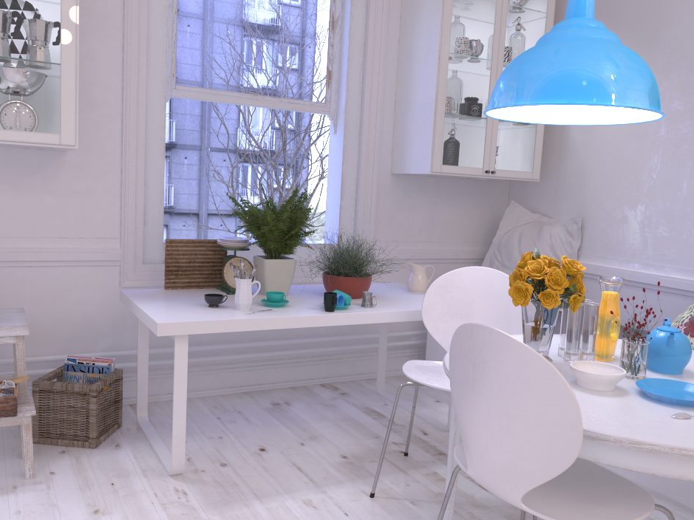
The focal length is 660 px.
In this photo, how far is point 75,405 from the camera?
270cm

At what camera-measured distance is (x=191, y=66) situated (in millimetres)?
3426

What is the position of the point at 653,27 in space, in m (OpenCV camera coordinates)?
(1.60, -1.22, 3.46)

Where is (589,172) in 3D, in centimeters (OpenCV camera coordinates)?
(141, -51, 382)

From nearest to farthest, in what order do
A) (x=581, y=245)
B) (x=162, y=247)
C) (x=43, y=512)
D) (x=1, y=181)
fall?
1. (x=43, y=512)
2. (x=1, y=181)
3. (x=162, y=247)
4. (x=581, y=245)

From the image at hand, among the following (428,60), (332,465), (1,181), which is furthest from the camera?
(428,60)

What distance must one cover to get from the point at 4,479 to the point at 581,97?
2376 mm

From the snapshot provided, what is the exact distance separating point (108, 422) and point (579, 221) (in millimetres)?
2771

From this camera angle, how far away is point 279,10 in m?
3.62

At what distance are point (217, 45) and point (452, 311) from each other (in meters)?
1.91

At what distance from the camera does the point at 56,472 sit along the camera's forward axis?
2478 mm

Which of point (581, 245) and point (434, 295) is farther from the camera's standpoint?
point (581, 245)

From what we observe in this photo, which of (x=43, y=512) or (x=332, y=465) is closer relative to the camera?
(x=43, y=512)

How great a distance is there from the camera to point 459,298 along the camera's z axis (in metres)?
2.72

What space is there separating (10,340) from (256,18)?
82.4 inches

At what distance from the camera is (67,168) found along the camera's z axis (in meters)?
3.06

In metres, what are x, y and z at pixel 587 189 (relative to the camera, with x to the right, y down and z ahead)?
(1.40, -0.41, 3.83)

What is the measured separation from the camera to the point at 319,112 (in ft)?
12.5

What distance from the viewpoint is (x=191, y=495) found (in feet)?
7.74

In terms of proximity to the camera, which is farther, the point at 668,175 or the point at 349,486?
the point at 668,175

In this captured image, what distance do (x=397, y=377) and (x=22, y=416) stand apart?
7.26ft

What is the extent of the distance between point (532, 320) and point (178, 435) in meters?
1.37

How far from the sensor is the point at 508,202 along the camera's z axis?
4.40 metres
